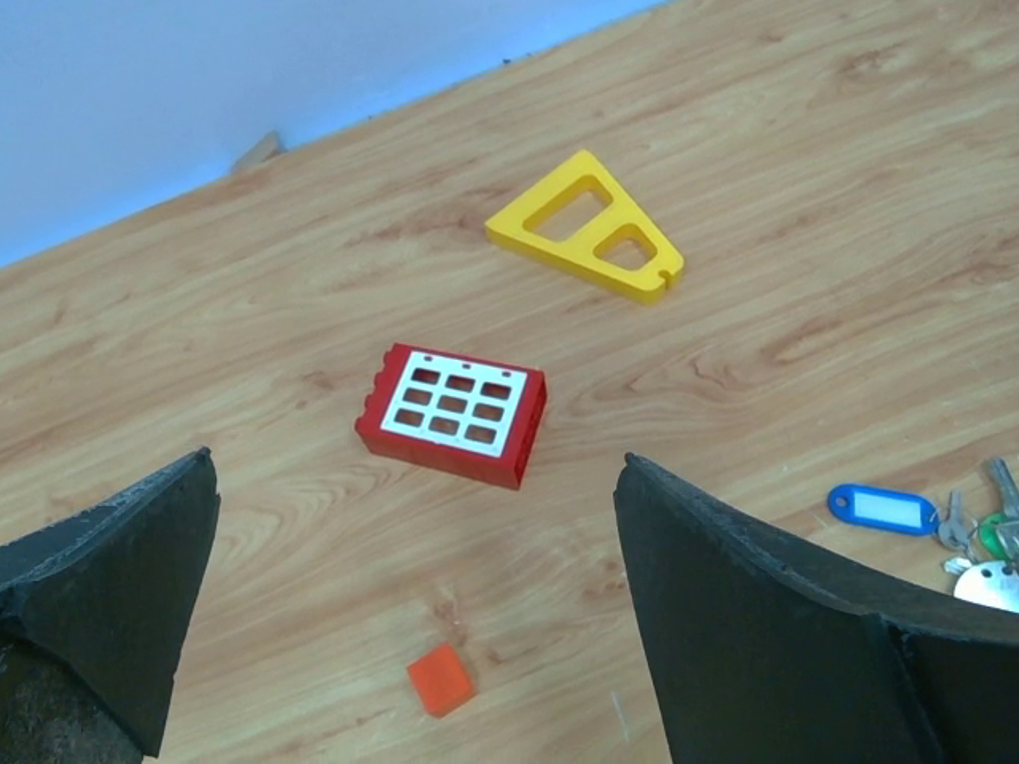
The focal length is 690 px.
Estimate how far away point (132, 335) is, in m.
0.529
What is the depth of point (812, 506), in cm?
35.7
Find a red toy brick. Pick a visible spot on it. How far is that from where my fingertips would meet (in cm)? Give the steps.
Where the fingertips would meet: pixel (416, 469), depth ≈ 14.9 cm
Red toy brick: pixel (451, 417), depth ≈ 39.4 cm
Forward = object depth − fingertip depth = 39.4 − 14.9 = 24.5 cm
Right of the fingertips ≈ 1.7 cm
Down from the fingertips ≈ -0.1 cm
Total distance = √(forward² + right² + down²) = √(24.5² + 1.7² + (-0.1)²) = 24.6 cm
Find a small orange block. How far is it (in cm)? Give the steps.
Pixel: (441, 680)
Edges: (426, 654), (455, 707)
Apparent size = √((455 − 426)² + (707 − 654)²) = 60 px
Physical size ≈ 2.8 cm
Distance from the camera = focal length × physical size ÷ apparent size = 690 × 2.8 ÷ 60 = 32.2 cm
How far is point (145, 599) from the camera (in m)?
0.110
